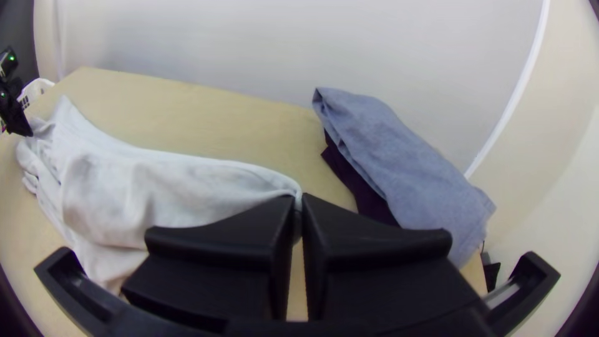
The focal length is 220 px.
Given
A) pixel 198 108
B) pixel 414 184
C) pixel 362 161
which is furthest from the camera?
pixel 198 108

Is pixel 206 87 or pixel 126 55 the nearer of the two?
pixel 206 87

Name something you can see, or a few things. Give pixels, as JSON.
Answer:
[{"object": "t-shirt", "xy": [143, 188]}]

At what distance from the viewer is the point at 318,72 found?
0.483 meters

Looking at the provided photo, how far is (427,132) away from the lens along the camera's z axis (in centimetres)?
53.2

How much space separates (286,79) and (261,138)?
0.219 metres

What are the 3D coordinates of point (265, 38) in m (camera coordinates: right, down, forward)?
(-0.080, -0.242, 0.450)

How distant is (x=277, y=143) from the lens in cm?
34.1

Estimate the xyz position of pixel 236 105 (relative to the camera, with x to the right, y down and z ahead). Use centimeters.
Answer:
(-12.5, -7.3, 40.4)

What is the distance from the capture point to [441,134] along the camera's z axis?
528 mm

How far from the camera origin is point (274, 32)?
0.440m

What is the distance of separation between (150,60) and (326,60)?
520 mm

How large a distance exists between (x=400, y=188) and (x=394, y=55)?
1.118ft

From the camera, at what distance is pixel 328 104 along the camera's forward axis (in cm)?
31.8

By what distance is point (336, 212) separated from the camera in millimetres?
69

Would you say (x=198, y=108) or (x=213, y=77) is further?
(x=213, y=77)

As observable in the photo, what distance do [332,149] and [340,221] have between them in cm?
25.9

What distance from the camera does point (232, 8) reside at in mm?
411
